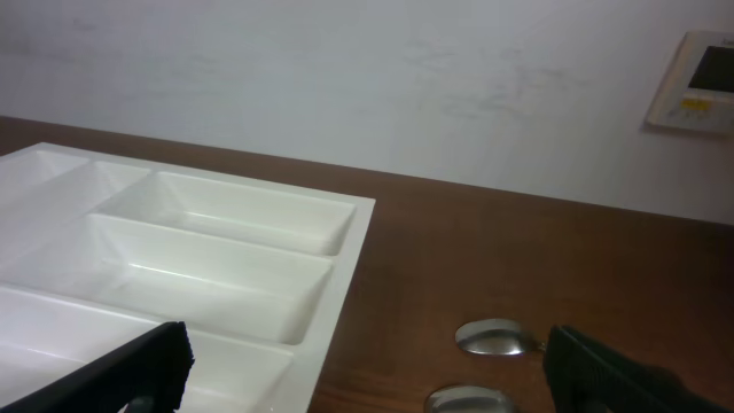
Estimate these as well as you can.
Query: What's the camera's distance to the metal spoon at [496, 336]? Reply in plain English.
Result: Close to 0.328 metres.
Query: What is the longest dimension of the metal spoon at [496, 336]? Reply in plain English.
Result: Maybe 0.071 metres.
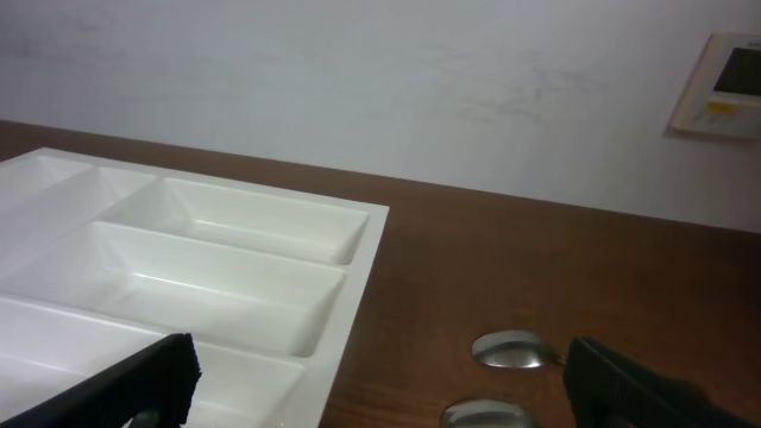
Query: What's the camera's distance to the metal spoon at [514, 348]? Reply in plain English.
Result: Close to 0.328 metres.
